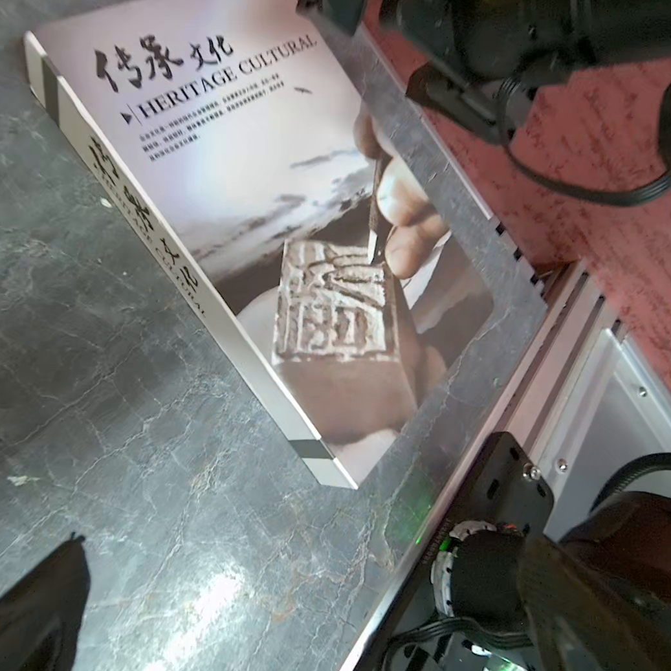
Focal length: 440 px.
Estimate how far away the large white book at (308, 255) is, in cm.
23.8
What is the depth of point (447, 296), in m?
0.294
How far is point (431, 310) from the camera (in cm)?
28.5
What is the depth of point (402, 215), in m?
0.294
